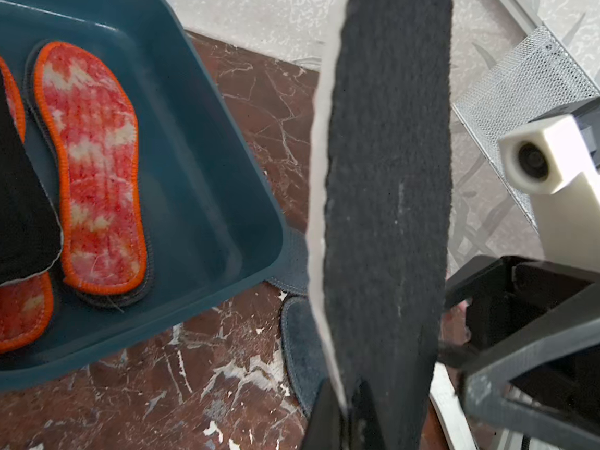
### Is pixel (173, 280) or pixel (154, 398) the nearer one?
Pixel (154, 398)

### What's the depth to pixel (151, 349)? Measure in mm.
Approximately 304 millimetres

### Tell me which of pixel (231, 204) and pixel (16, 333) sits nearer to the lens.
Pixel (16, 333)

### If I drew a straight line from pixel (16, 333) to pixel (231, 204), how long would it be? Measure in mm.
Approximately 190 millimetres

